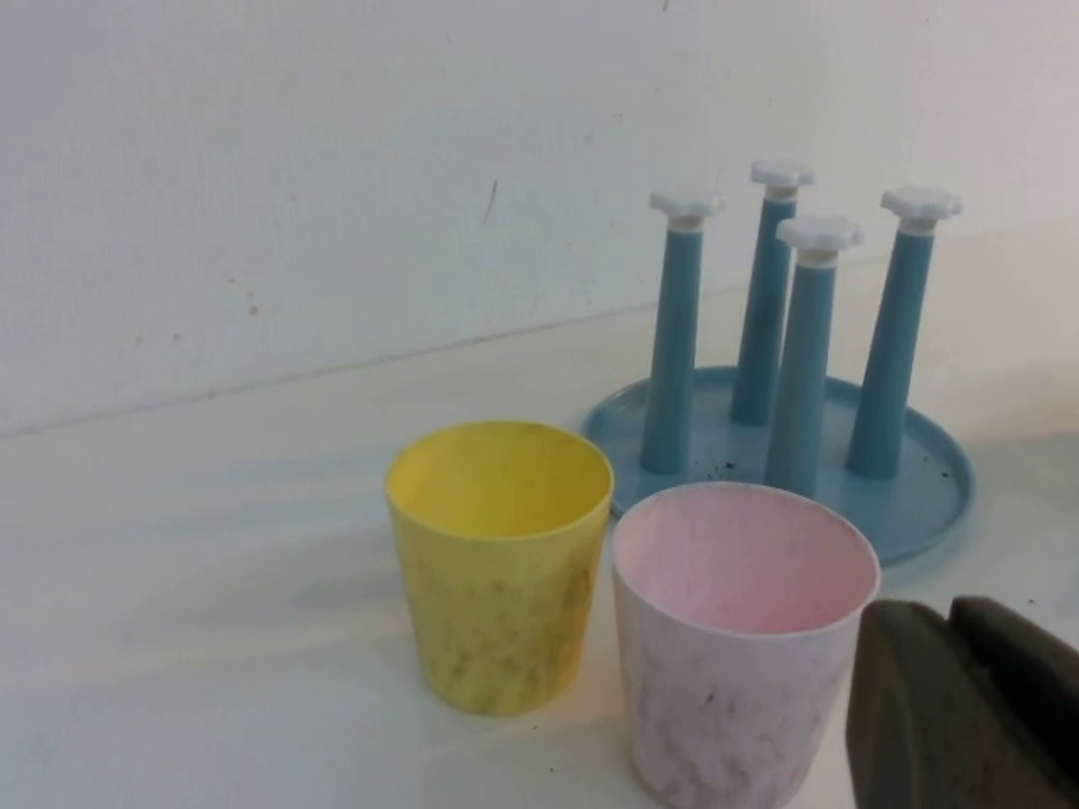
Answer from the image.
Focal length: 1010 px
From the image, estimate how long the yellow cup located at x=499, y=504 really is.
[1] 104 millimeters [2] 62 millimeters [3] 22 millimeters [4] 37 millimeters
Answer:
[1]
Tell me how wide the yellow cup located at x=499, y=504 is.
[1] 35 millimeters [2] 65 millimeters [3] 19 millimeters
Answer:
[2]
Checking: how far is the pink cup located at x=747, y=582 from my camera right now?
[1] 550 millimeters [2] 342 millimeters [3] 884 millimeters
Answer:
[2]
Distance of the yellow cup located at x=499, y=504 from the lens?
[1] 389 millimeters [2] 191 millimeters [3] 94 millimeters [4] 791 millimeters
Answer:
[1]
